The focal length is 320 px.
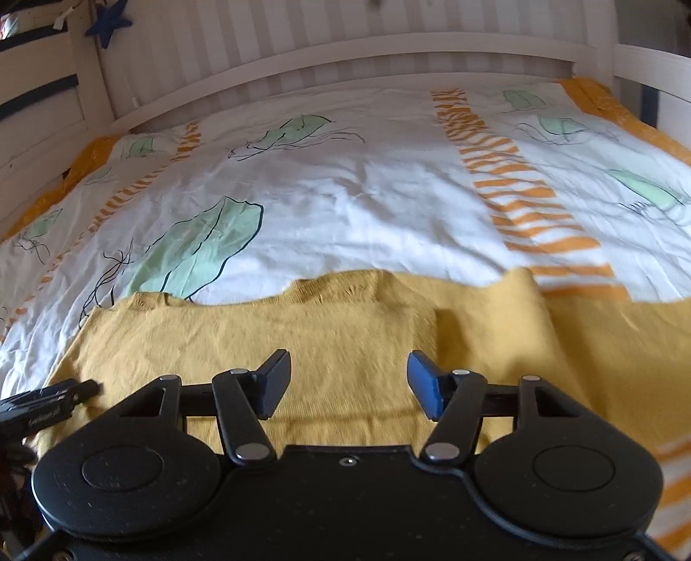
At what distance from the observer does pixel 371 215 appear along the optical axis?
0.33 metres

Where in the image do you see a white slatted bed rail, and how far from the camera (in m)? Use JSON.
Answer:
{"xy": [346, 56], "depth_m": 0.808}

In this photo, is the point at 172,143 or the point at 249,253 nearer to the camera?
the point at 249,253

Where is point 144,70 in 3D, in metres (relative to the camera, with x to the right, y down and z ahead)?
(-0.811, -0.840, 0.868)

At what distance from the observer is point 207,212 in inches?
18.86

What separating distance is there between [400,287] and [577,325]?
0.441 feet

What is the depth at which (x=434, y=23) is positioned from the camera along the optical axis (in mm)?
726

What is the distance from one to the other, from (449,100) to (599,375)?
0.82 metres

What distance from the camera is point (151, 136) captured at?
3.065 ft

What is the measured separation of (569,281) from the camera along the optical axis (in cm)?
21.3

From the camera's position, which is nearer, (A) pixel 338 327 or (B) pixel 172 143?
(A) pixel 338 327

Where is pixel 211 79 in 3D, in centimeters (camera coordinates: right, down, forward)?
(-47.7, -70.4, 87.7)

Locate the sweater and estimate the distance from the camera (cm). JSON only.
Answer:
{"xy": [337, 328], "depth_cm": 21.8}

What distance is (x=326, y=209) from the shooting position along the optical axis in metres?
0.37

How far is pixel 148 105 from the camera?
0.93 m

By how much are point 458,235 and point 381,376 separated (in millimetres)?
167

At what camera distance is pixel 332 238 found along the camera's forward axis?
1.058 feet

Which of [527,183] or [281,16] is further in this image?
[281,16]

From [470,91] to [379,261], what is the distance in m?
0.78
